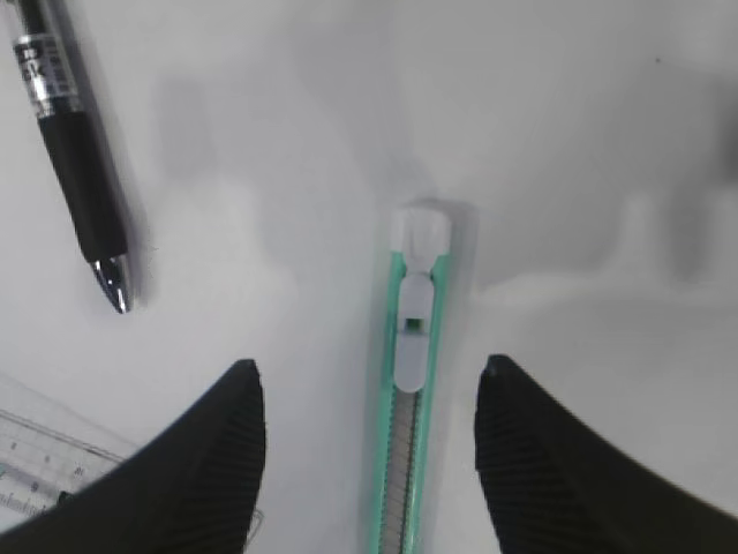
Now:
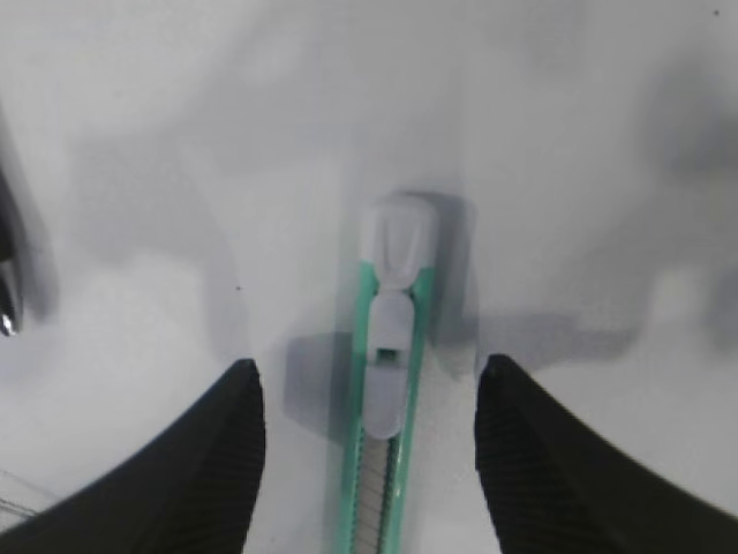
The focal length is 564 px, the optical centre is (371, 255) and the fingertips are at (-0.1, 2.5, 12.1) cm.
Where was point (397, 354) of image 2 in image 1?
[421, 323]
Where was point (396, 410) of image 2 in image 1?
[420, 369]
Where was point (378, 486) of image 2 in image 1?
[406, 436]
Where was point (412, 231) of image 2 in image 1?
[431, 226]
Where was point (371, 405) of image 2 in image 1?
[400, 366]
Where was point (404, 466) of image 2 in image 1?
[426, 420]
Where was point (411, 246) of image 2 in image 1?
[430, 239]
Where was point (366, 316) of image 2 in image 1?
[396, 294]
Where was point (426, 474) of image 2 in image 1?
[444, 432]
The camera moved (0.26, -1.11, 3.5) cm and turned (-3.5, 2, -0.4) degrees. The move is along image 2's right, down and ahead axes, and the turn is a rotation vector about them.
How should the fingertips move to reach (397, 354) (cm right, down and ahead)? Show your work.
Match in image 1: (421, 323)
Lens distortion: small
Corrected for the turn = (421, 323) rotated by (3.5, -2, 0.4) degrees = (401, 288)
Disparity in y = 288 − 354 = -66 px
Pixels from centre = 288 − 255 = 33 px
Depth = (focal length × move down − pixels from centre × move ahead) / disparity = (564 × (-1.11) − 33 × 3.5) / (-66) = (-626.04 − 115.5) / (-66) = -741.54 / (-66) = 11.2 cm
Right of the camera = (x − centre x) × depth / focal length = (397 − 371) × 11.2 / 564 = 0.5 cm
Down from the camera = (y − centre y) × depth / focal length = (354 − 255) × 11.2 / 564 = 2.0 cm
From the fingertips = (right, down, depth) − fingertips = (0.5, 2.0, 11.2) − (-0.1, 2.5, 12.1) = (0.6, -0.5, -0.9) cm
Between the fingers? yes
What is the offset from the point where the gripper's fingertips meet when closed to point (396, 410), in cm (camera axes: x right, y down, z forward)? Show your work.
Match in image 1: (420, 369)
Lens distortion: small
Corrected for the turn = (420, 369) rotated by (3.5, -2, 0.4) degrees = (399, 334)
Disparity in y = 334 − 410 = -76 px
Pixels from centre = 334 − 255 = 79 px
Depth = (focal length × move down − pixels from centre × move ahead) / disparity = (564 × (-1.11) − 79 × 3.5) / (-76) = (-626.04 − 276.5) / (-76) = -902.54 / (-76) = 11.9 cm
Right of the camera = (x − centre x) × depth / focal length = (396 − 371) × 11.9 / 564 = 0.5 cm
Down from the camera = (y − centre y) × depth / focal length = (410 − 255) × 11.9 / 564 = 3.3 cm
From the fingertips = (right, down, depth) − fingertips = (0.5, 3.3, 11.9) − (-0.1, 2.5, 12.1) = (0.6, 0.8, -0.2) cm
Between the fingers? yes
